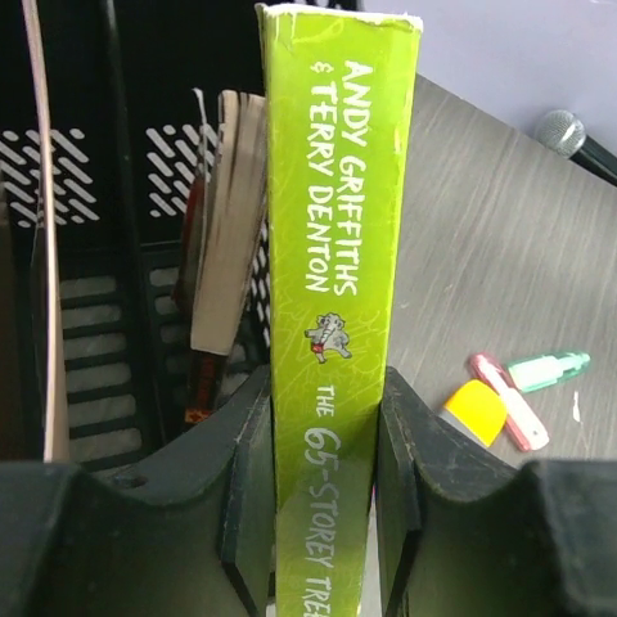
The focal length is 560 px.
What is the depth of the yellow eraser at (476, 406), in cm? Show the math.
Real size: about 4.2 cm
Edge pixels: (458, 390), (500, 428)
Size in the image = sqrt((500 - 458)^2 + (428 - 390)^2) = 57 px
Depth = focal length * real size / size in the image = 560 * 4.2 / 57 = 41.3 cm
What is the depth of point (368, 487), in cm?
12.5
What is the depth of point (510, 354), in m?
0.47
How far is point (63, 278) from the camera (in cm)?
38.7
